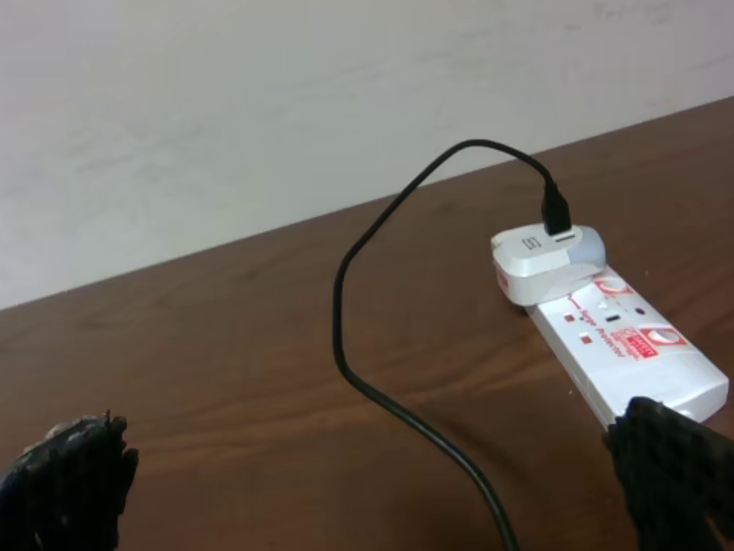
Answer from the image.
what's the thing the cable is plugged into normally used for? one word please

charging

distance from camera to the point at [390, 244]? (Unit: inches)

19.2 inches.

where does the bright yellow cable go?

the cable is actually black, and it runs from the white charger down to the bottom edge of the view.

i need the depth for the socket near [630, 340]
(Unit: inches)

10.8 inches.

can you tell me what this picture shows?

a white power strip with a charger and a cable plugged in sits on a brown wooden surface by a pale wall, with dark gripper fingers at the bottom corners.

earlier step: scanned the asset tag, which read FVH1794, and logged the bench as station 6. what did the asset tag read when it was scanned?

the asset tag read FVH1794.

